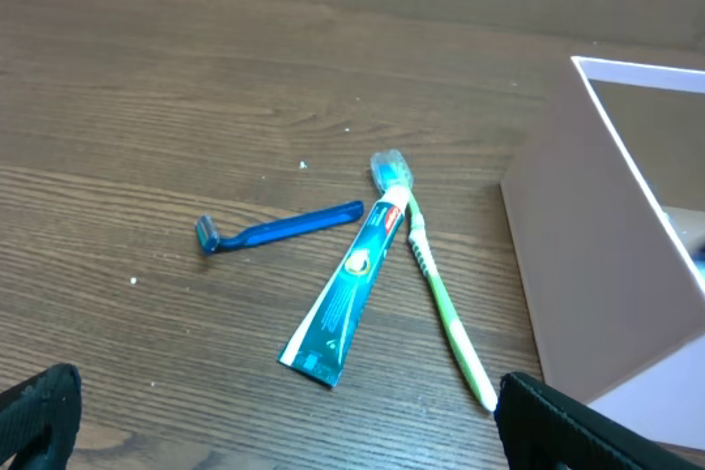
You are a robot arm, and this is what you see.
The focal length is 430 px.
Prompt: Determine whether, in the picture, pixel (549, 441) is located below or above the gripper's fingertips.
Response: below

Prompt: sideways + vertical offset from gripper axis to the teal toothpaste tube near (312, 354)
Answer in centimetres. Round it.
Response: 1 to the right, 8 down

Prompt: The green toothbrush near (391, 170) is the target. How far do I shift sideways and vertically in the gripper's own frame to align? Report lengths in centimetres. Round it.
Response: 7 to the right, 2 down

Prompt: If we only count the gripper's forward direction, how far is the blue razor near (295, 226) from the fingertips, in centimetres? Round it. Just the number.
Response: 19

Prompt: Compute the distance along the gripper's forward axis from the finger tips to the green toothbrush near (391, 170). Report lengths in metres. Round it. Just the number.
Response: 0.23

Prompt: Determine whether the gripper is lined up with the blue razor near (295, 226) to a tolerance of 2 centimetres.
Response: nope

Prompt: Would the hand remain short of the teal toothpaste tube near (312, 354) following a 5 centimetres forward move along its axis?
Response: yep

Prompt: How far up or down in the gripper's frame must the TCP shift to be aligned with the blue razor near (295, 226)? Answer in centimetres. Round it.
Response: 5 down

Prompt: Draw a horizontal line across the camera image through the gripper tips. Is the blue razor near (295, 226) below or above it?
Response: above

